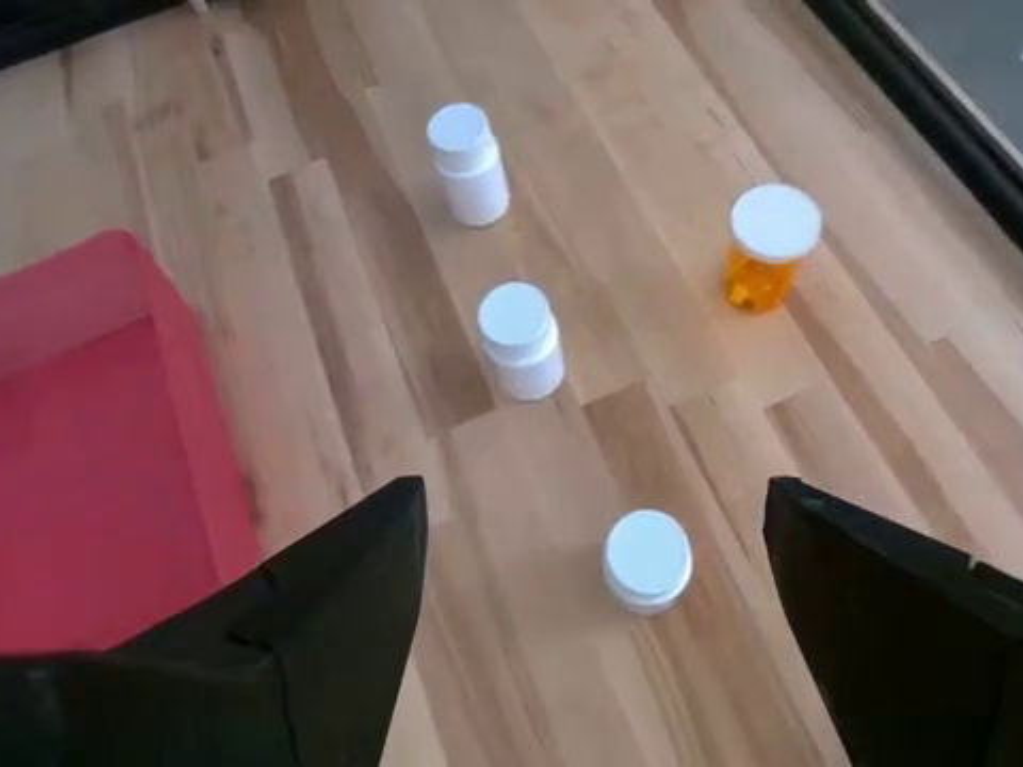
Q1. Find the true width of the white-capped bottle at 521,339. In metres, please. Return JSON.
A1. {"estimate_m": 0.04}

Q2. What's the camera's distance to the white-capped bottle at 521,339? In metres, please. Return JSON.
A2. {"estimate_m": 0.34}

